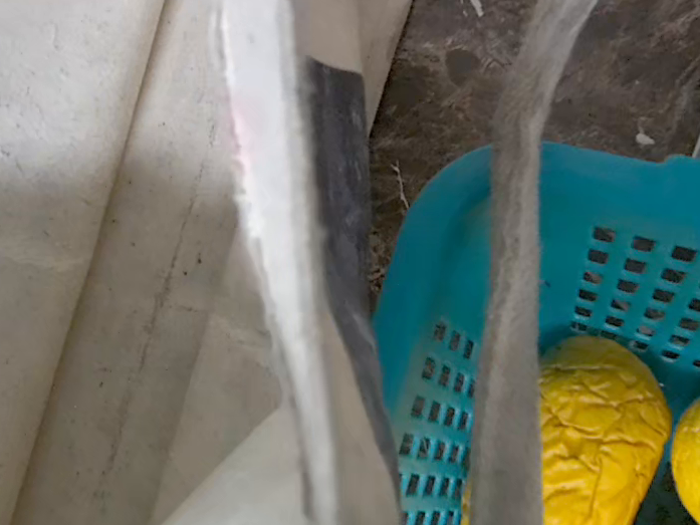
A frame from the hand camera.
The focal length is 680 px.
the spot at pixel (88, 198) range from camera (centimeters)	33.0
closest to lens, the spot at pixel (567, 422) or the spot at pixel (127, 293)	spot at pixel (567, 422)
farther object (the spot at pixel (550, 445) | the spot at pixel (440, 5))	spot at pixel (440, 5)
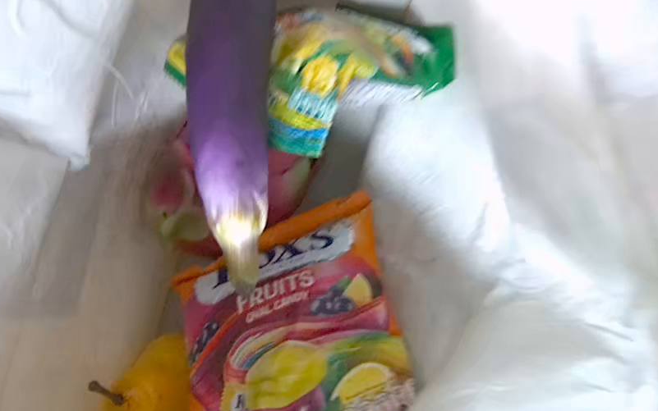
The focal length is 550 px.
the spot at pixel (310, 132) range from camera (centimeters)	29.4
closest to lens, the spot at pixel (361, 243) or the spot at pixel (312, 388)	spot at pixel (312, 388)
farther object (the spot at pixel (424, 326) | the spot at pixel (632, 389))	spot at pixel (424, 326)
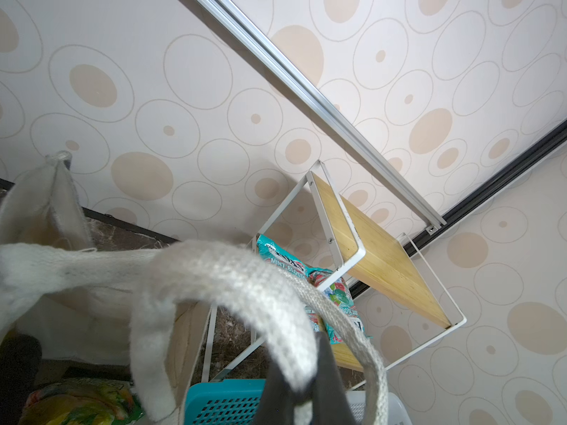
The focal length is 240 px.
the spot at pixel (152, 225) range from camera (centimeters)	56.6
closest to lens, the spot at pixel (321, 112) or the spot at pixel (431, 376)	spot at pixel (321, 112)
farther object (the spot at pixel (239, 372) | the spot at pixel (321, 388))	spot at pixel (239, 372)
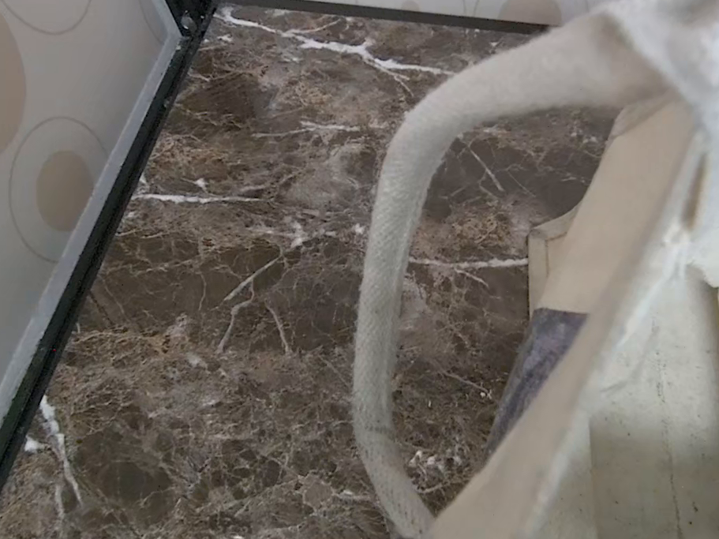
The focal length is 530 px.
the spot at pixel (667, 449) range from camera (centimeters)	28.4
closest to lens, the spot at pixel (466, 251) or the spot at pixel (58, 296)	spot at pixel (466, 251)
farther object (the spot at pixel (386, 97) | the spot at pixel (496, 270))	spot at pixel (386, 97)
